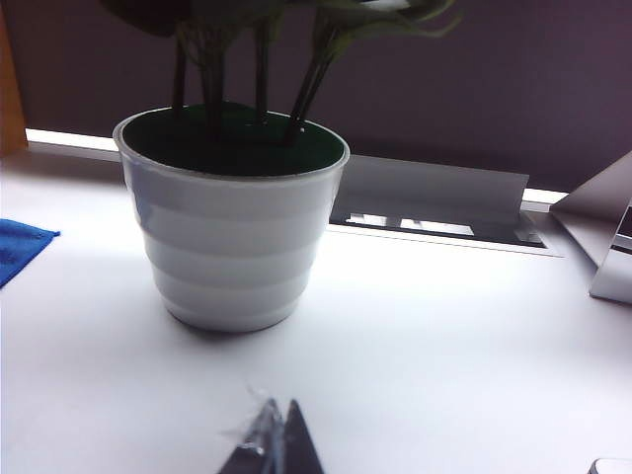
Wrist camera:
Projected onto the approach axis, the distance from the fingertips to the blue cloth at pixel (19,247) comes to two hundred eighty-four millimetres.
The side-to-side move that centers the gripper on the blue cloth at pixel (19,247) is two hundred sixty-nine millimetres to the left.
